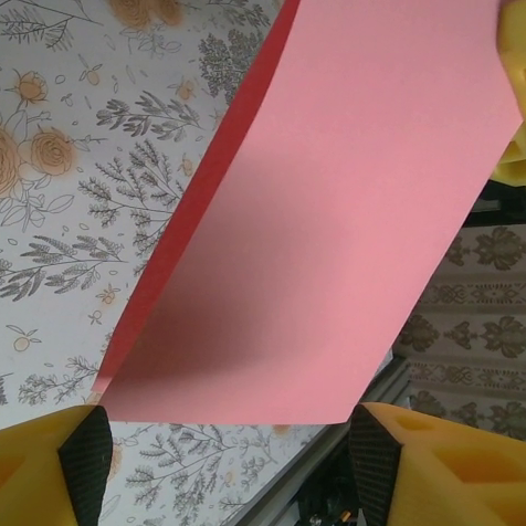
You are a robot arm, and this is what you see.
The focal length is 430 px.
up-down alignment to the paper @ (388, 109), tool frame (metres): up by 0.061
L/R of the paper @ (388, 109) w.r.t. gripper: right
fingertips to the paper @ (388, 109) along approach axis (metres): 0.038
